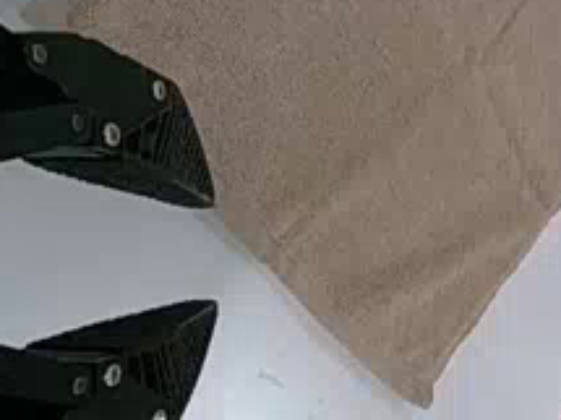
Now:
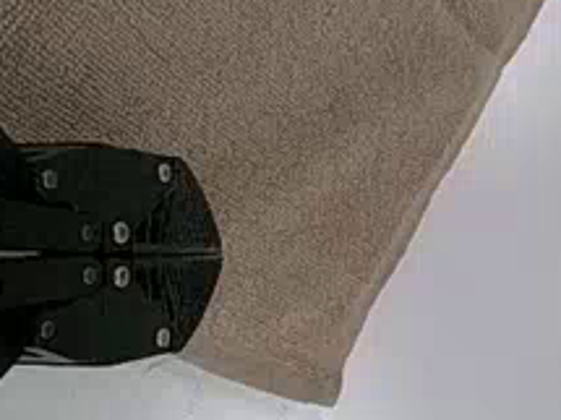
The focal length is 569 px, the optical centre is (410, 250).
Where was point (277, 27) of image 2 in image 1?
[448, 189]
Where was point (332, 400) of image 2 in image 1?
[424, 407]
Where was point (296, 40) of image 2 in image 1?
[454, 197]
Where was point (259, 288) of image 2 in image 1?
[405, 331]
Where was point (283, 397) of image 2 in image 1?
[394, 400]
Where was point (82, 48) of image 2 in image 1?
[367, 193]
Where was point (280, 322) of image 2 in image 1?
[409, 353]
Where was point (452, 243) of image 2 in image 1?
[499, 323]
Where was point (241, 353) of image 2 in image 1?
[388, 367]
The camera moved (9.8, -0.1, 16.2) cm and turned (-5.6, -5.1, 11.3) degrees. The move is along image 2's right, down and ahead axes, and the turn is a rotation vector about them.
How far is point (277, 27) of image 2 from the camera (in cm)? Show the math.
Match in image 1: (448, 189)
Lens distortion: small
Corrected for the turn = (448, 189) rotated by (5.6, 5.1, -11.3) degrees = (481, 120)
Disparity in x = 481 - 277 = 204 px
Pixels from centre = 481 - 410 = 71 px
Depth = (focal length · move right - pixels from centre · move ahead) / disparity = (569 · 9.8 - 71 · 16.2) / 204 = (5576.2 - 1150.2) / 204 = 4426 / 204 = 21.7 cm
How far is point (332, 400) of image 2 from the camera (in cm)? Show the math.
Match in image 1: (424, 407)
Lens distortion: small
Corrected for the turn = (424, 407) rotated by (5.6, 5.1, -11.3) degrees = (499, 339)
Disparity in x = 499 - 332 = 167 px
Pixels from centre = 499 - 410 = 89 px
Depth = (focal length · move right - pixels from centre · move ahead) / disparity = (569 · 9.8 - 89 · 16.2) / 167 = (5576.2 - 1441.8) / 167 = 4134.4 / 167 = 24.8 cm
